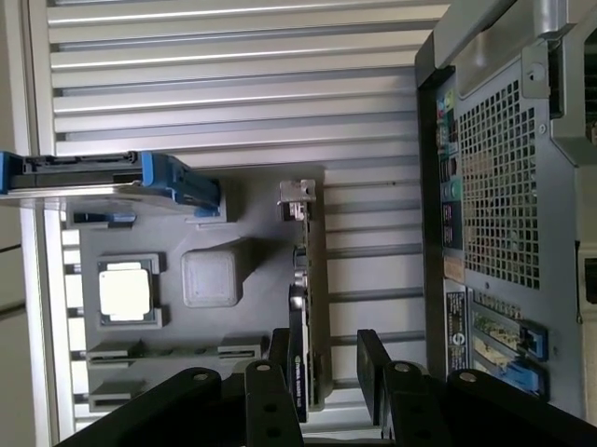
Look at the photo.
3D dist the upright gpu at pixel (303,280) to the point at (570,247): 15 cm.
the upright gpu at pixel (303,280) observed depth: 25 cm.
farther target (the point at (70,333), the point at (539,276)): The point at (70,333).
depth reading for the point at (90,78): 33 cm.
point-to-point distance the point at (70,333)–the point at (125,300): 7 cm.
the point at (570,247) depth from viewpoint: 16 cm.
